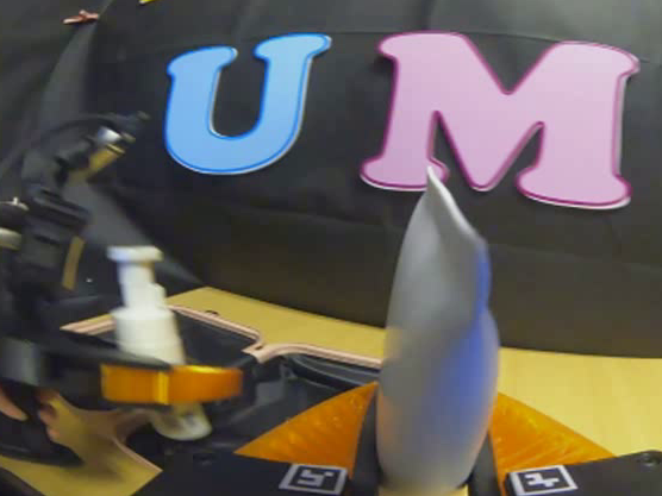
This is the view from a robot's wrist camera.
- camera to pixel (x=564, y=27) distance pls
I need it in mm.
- 301 mm
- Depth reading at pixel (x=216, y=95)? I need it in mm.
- 587 mm
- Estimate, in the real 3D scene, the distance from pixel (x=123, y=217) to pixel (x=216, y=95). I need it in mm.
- 395 mm
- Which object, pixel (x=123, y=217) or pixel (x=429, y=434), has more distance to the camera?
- pixel (x=123, y=217)
